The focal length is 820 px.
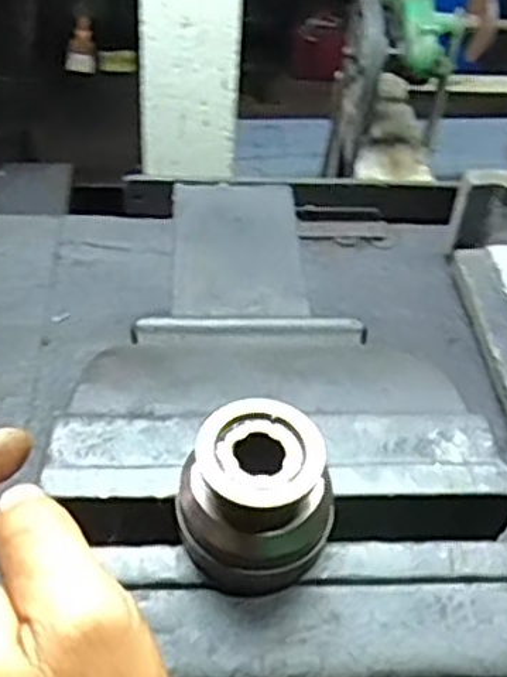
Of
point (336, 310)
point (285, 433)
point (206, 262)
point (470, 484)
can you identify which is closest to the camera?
point (285, 433)

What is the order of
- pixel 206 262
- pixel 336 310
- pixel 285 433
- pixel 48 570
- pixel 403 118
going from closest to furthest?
pixel 48 570 < pixel 285 433 < pixel 206 262 < pixel 336 310 < pixel 403 118

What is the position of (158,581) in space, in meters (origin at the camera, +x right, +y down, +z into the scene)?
(-0.035, 0.089, 0.318)

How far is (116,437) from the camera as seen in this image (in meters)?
0.365

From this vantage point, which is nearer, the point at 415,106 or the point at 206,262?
the point at 206,262

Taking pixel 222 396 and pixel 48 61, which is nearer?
pixel 222 396

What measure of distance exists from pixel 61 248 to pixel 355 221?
31.7 centimetres

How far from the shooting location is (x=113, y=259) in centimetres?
84.7

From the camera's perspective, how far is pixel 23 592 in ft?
0.805

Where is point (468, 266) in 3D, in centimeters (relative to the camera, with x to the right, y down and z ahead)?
(21.7, -7.4, 83.6)

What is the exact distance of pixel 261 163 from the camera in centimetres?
167.2

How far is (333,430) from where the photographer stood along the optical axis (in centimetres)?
37.3

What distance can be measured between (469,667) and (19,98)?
4.098 ft

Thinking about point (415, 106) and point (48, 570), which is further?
point (415, 106)

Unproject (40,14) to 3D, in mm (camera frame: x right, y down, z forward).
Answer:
(-329, -497, 1215)

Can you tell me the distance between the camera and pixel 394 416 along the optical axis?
381mm

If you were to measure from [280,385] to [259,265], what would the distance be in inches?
9.36

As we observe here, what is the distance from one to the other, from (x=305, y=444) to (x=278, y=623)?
0.213 ft

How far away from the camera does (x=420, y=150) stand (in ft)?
3.668

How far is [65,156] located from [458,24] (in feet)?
2.384

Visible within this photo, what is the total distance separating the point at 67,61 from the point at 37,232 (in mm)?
454

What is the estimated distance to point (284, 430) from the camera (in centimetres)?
31.2

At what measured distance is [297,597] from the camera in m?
0.319
